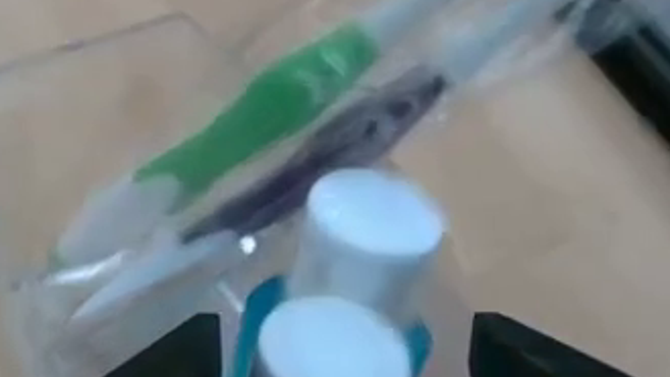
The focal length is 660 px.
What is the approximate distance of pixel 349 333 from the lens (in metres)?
0.095

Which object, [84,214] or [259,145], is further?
[84,214]

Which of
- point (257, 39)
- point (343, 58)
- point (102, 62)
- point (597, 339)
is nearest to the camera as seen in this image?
point (343, 58)

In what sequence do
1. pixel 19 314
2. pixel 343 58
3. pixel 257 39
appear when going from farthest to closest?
pixel 257 39
pixel 19 314
pixel 343 58

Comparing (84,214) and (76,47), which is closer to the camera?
(84,214)

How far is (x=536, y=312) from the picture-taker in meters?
0.212

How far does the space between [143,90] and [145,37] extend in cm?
2.7

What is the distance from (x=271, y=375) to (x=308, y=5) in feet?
0.689

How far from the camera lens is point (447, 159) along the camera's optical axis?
0.240 m

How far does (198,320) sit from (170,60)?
0.530ft

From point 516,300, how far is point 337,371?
135 mm

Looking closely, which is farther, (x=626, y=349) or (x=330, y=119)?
(x=626, y=349)

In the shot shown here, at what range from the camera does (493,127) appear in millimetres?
255

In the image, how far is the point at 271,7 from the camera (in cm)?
26.7

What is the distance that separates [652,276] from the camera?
0.755 feet

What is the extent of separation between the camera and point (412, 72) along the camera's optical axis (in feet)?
0.334

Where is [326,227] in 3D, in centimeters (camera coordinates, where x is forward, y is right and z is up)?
(9.8, -0.1, -0.6)

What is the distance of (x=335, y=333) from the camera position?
3.72 inches

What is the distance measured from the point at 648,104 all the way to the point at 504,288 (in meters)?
0.113

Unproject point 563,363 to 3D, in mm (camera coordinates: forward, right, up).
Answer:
(85, 29, -23)

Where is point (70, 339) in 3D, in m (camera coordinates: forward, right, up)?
(0.173, -0.073, -0.041)

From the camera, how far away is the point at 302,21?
0.871ft
